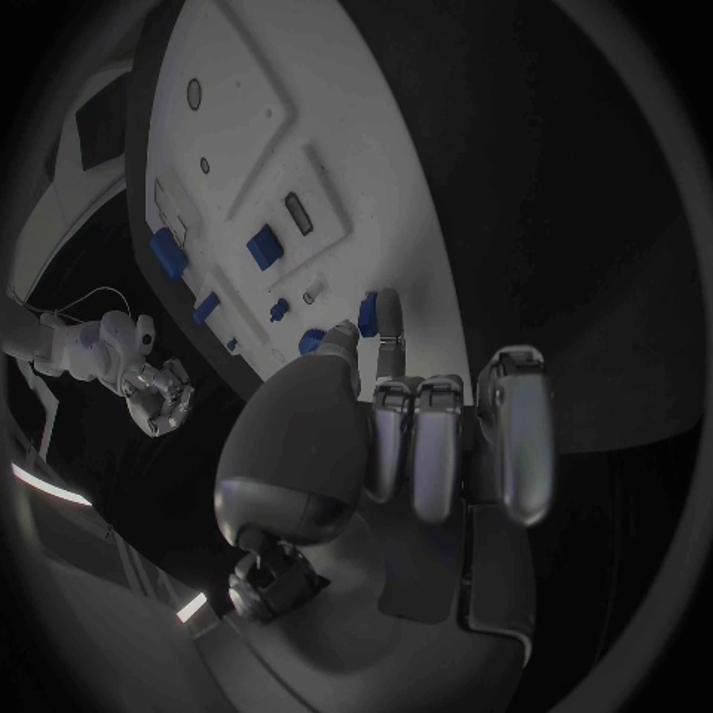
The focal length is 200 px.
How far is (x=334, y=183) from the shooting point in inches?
4.07

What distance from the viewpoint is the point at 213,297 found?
21.7cm

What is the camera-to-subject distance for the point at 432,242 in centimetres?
10.5

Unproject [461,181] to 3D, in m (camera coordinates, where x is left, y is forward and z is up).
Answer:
(-0.051, 0.079, 0.071)

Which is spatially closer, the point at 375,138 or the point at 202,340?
the point at 375,138

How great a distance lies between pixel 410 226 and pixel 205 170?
17.3cm

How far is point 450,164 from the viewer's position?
0.249 ft

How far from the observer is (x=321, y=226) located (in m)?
0.12

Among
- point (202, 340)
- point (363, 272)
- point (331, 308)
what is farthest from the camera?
point (202, 340)

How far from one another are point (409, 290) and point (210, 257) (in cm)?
23.9

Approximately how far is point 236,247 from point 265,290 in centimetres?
4.5

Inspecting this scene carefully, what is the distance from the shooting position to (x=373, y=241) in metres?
0.12

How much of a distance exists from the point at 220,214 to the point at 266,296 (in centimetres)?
8.5

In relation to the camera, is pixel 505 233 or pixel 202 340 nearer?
pixel 505 233

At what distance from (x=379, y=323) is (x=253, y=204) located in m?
0.13

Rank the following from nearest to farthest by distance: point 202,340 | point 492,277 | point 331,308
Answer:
point 492,277 → point 331,308 → point 202,340

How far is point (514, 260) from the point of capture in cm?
9.1

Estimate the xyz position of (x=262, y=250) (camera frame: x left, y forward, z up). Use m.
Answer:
(0.071, 0.129, 0.063)

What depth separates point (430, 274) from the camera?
0.12 m

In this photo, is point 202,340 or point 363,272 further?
point 202,340

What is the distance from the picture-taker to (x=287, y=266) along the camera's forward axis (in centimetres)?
15.4

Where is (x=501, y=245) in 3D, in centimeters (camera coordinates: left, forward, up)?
(-7.9, 9.0, 5.1)

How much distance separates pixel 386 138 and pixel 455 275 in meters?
0.07
